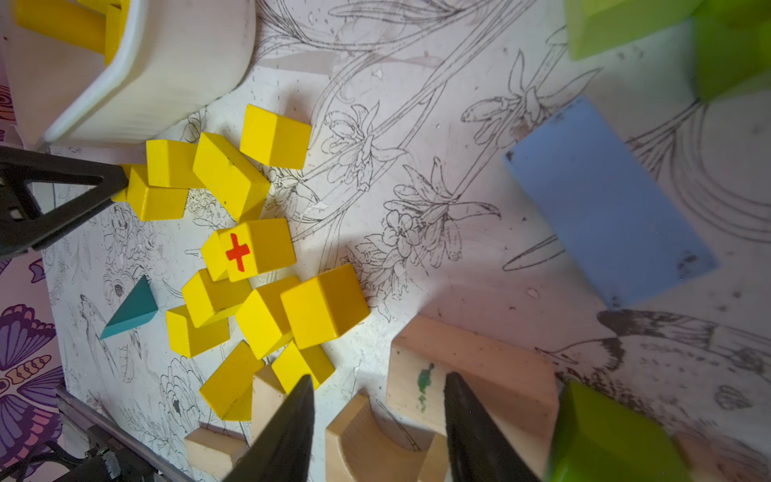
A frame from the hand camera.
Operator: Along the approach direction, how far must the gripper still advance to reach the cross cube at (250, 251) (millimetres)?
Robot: about 69 mm
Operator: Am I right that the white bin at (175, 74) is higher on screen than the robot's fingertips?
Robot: yes
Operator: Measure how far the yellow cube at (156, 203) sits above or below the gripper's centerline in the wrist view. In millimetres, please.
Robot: 14 mm up
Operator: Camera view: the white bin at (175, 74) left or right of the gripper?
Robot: left
